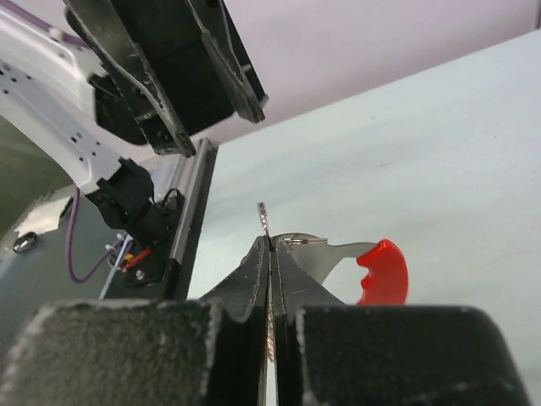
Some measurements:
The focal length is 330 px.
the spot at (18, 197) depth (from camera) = 133.8 cm
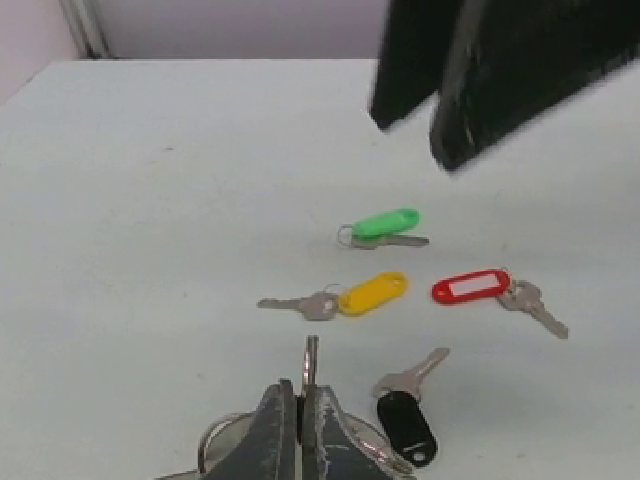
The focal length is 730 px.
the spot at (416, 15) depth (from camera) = 31.1 cm
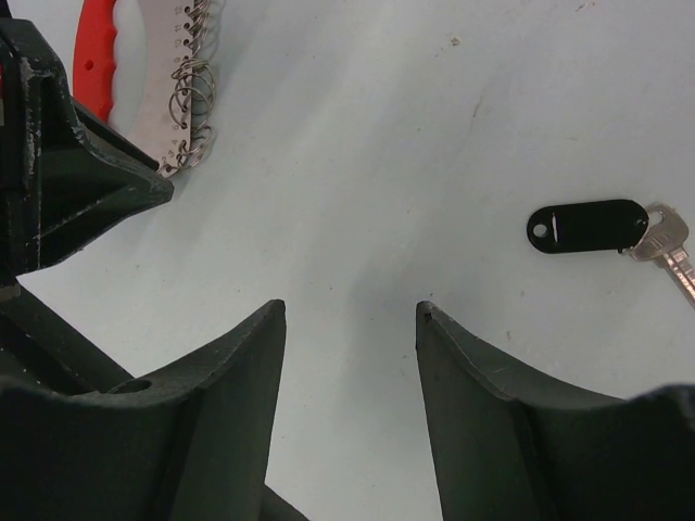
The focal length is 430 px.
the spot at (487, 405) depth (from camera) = 6.9 cm
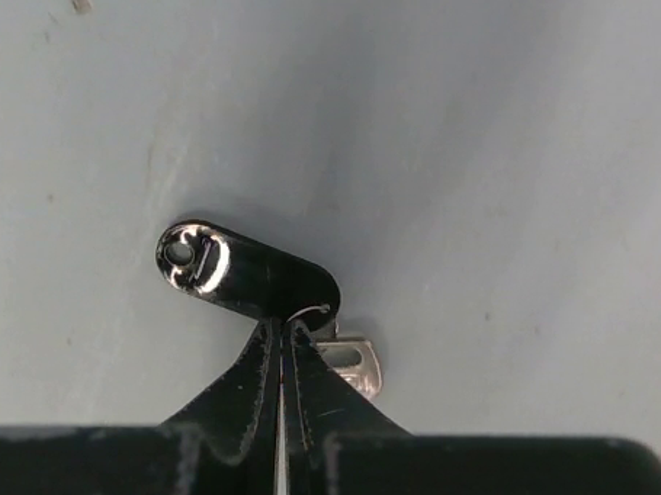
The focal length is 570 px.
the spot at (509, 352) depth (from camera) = 15.8 cm
